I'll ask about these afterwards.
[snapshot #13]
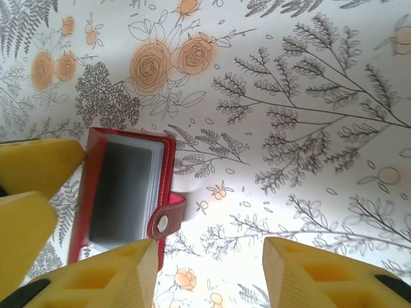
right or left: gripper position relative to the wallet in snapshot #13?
right
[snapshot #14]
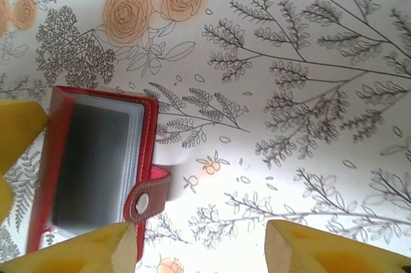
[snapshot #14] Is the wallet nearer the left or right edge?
left
